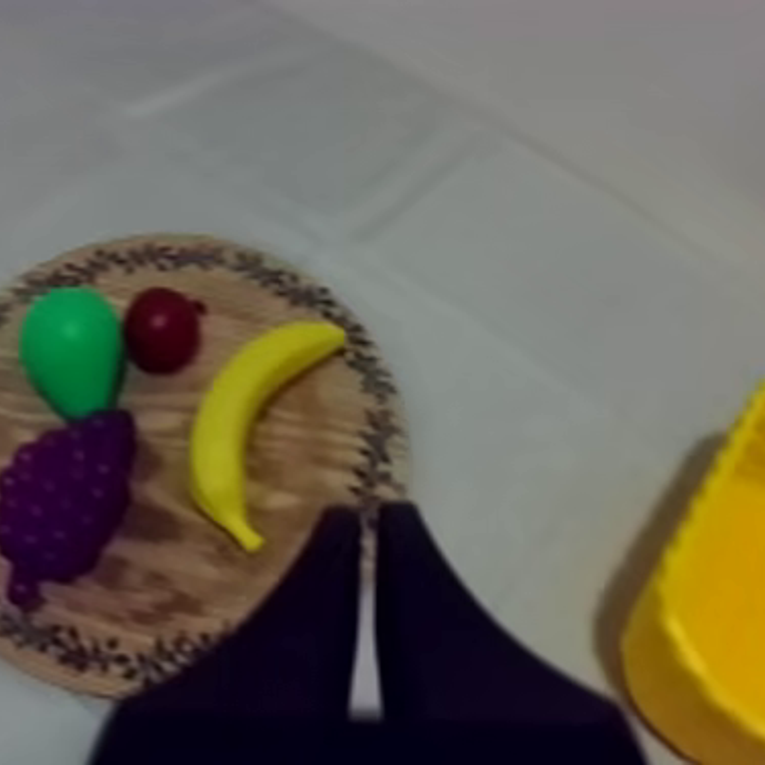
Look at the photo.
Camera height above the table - 17 inches
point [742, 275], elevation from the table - 0 inches
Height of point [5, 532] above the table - 2 inches
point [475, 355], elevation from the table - 0 inches
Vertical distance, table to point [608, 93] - 3 inches
